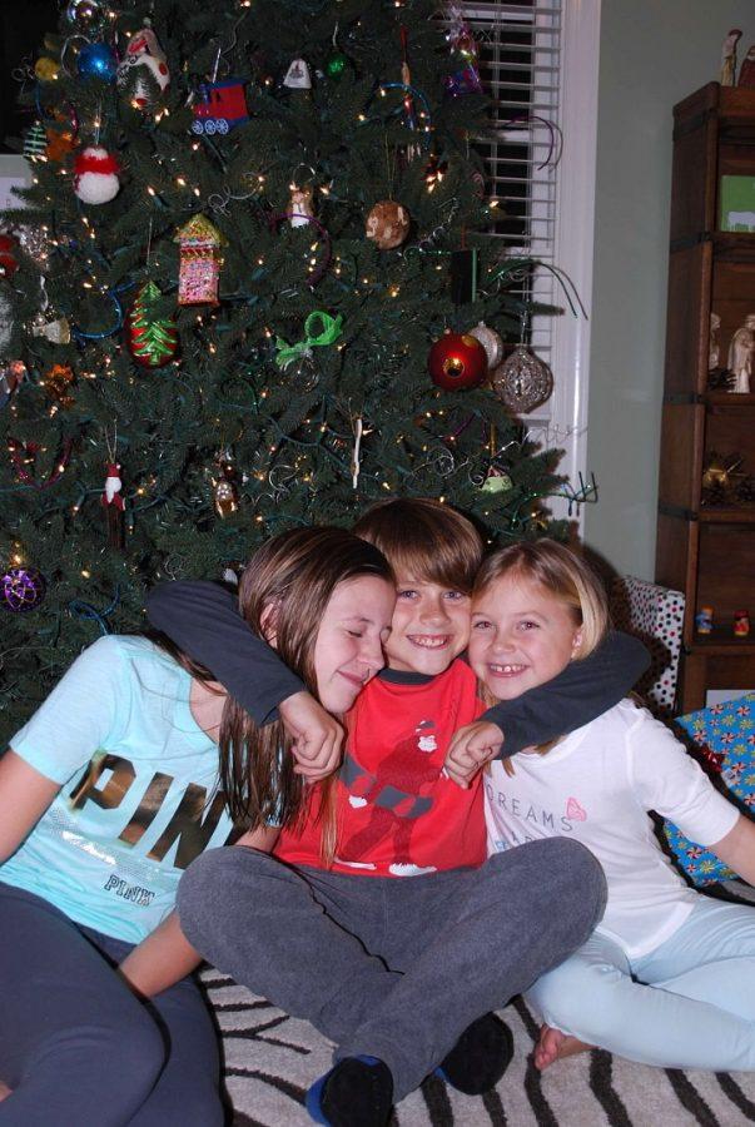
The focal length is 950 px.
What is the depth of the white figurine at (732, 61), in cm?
313.9
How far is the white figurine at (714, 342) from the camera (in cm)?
333.0
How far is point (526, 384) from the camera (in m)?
2.79
